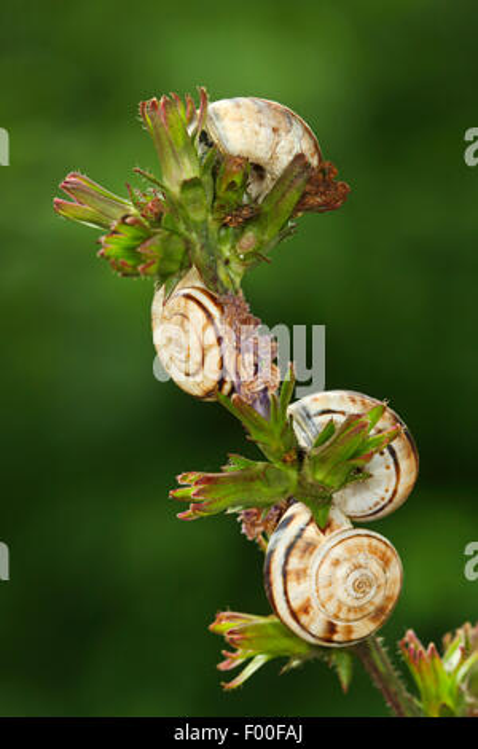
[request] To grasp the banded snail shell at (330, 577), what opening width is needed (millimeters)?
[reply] Looks like 15 mm.
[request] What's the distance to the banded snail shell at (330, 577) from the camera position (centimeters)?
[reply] Close to 16.5 cm.
